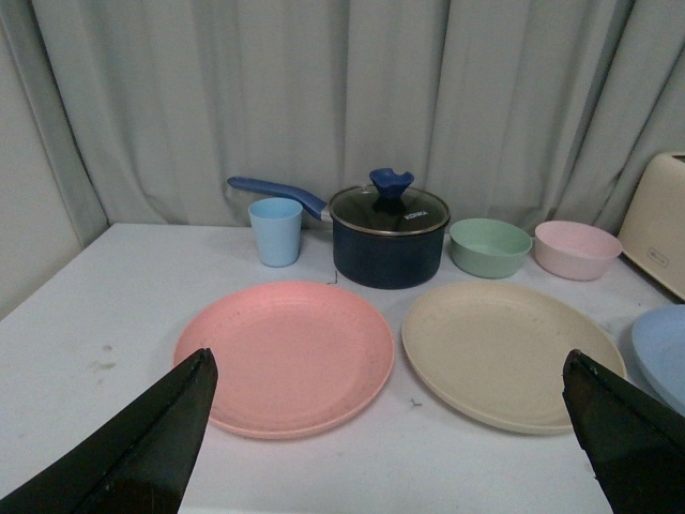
Distance from the claw tips to the beige plate at 488,345 is estimated at 16.4 in.
Measured from the fingertips, the pink plate at 303,350 is 14.9 in away.
